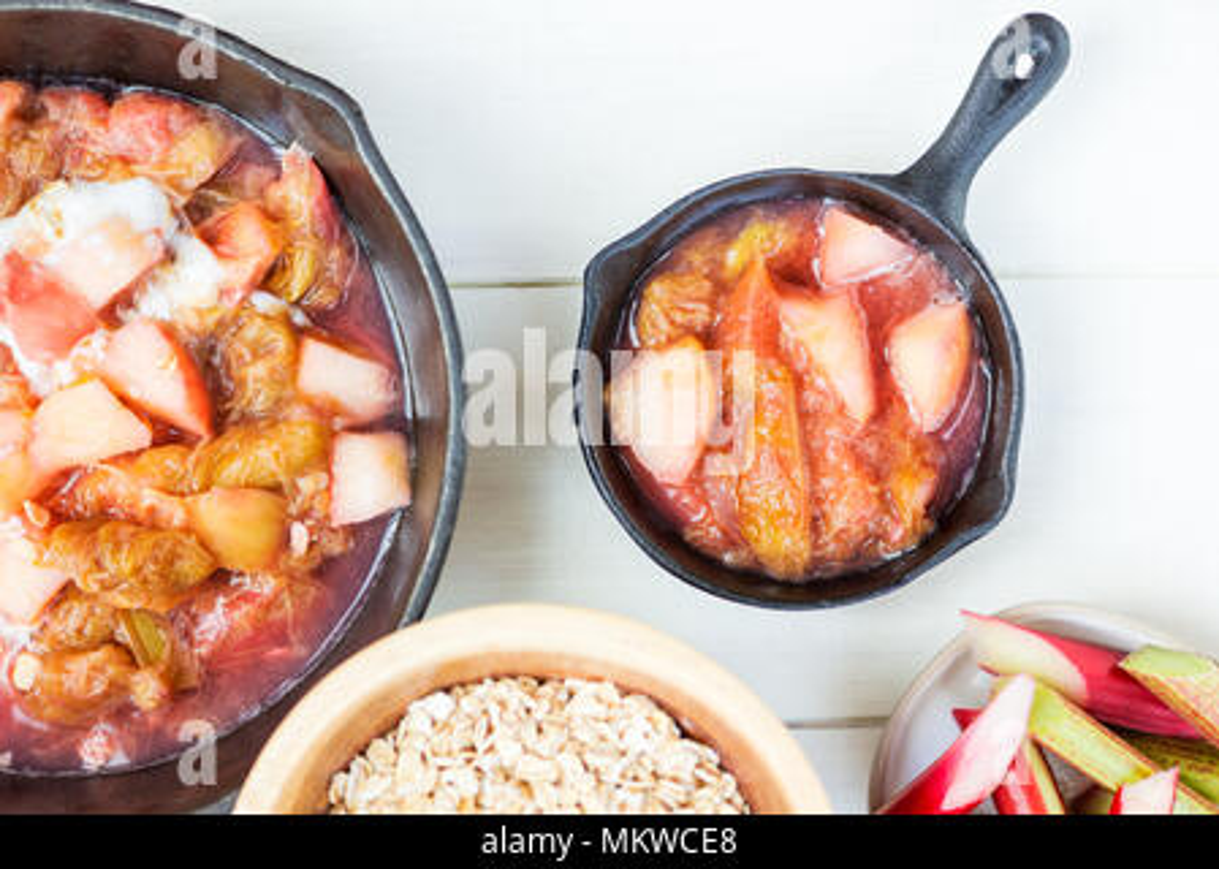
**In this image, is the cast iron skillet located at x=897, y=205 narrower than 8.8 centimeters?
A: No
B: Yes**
A

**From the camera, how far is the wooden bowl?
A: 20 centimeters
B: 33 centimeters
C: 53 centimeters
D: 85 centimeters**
C

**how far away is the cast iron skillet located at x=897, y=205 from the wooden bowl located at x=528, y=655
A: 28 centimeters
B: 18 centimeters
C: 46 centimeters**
B

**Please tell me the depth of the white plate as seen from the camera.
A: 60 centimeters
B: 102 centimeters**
A

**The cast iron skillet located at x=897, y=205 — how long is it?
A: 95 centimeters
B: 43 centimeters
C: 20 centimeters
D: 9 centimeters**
C

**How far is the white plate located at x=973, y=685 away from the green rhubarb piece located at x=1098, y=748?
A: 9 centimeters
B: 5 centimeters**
B

